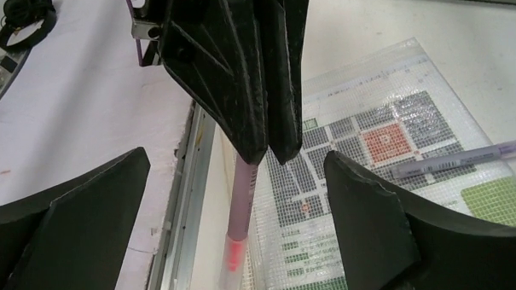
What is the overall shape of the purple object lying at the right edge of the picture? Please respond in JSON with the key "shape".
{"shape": "long, thin cylinder"}

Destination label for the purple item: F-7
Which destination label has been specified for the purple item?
The specified destination label is F-7.

Which way, and how far, should the hand shift sideways to be centered on the pale purple pen near x=488, y=151 in cm? Round it. Leave out the unit. Use signs: + is right.
20

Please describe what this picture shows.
A black gripper holds a slender purple pen-like object beside a clear item patterned with grey, red and green patches, on which another purple pen-like object rests.

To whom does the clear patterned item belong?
The photograph does not reveal who owns it.

